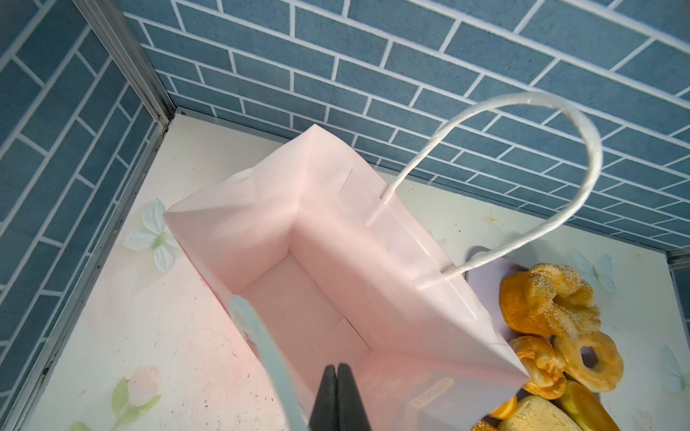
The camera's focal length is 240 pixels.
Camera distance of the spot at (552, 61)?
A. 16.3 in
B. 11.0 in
B
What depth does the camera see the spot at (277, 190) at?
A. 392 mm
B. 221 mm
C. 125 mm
B
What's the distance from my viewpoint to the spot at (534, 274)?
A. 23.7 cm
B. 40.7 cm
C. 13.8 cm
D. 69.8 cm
B
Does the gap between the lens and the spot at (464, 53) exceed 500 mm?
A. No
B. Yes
A
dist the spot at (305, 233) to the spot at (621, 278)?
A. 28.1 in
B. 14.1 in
A
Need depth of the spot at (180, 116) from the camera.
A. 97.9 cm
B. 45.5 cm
B
